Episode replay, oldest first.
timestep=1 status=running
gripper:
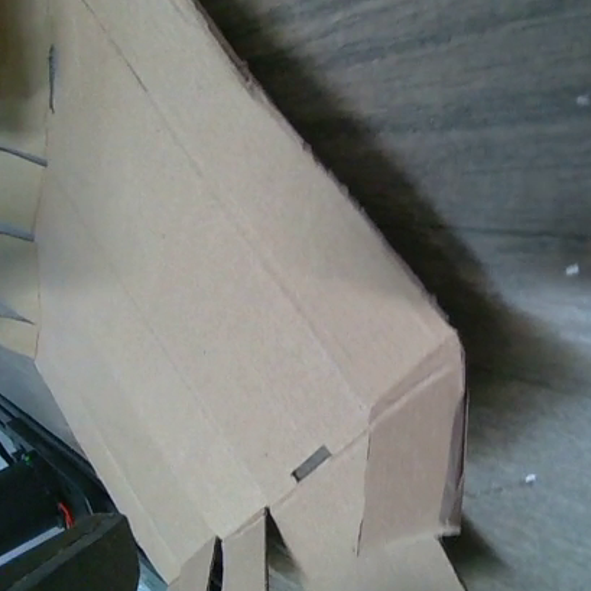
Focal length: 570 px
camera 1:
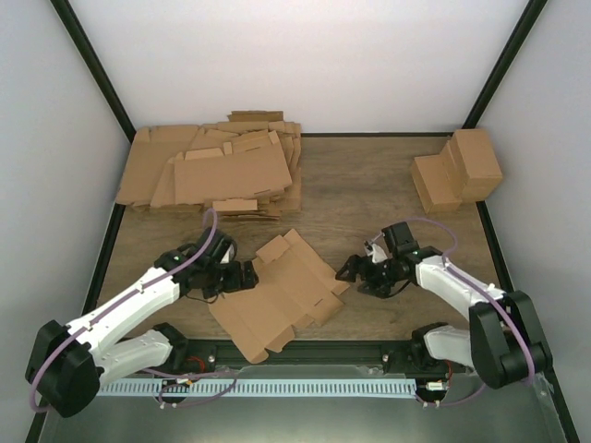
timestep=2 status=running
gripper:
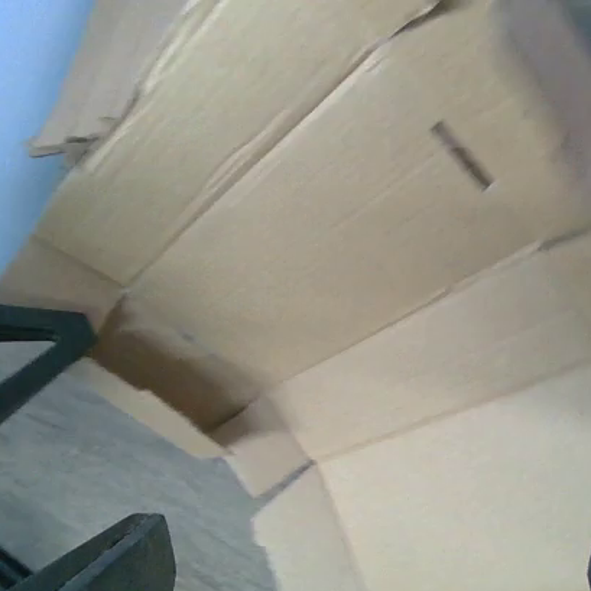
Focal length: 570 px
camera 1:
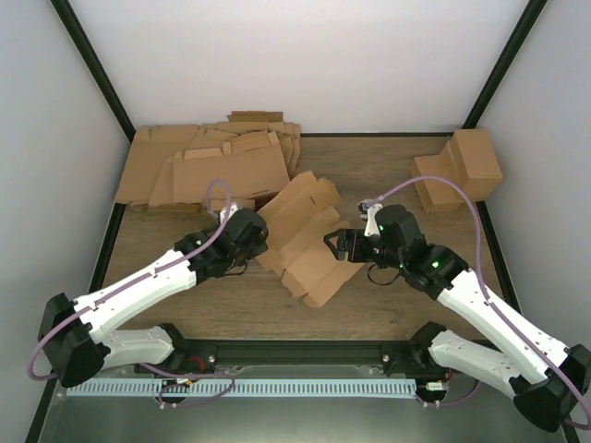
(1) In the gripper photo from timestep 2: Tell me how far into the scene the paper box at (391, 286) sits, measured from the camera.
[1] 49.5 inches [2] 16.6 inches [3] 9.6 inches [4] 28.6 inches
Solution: 3
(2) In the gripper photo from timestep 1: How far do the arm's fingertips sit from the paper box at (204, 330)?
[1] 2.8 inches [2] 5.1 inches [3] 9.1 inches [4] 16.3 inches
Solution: 2
